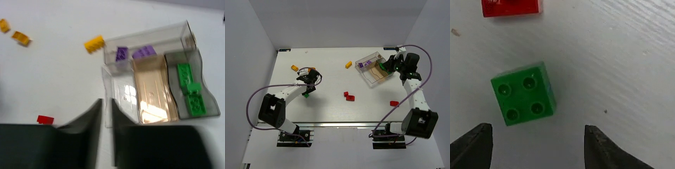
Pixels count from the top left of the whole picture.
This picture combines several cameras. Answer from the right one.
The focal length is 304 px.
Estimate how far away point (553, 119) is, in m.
0.206
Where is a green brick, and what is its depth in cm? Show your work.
Pixel: (524, 93)
Opposite edges: (497, 103), (550, 87)
Apparent size = sqrt((550 - 497)^2 + (103 - 87)^2) = 55 px
Real size ≈ 3.3 cm
Depth = focal length * real size / apparent size = 304 * 3.3 / 55 = 18.2 cm
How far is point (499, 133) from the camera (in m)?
0.214
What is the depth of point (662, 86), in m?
0.191
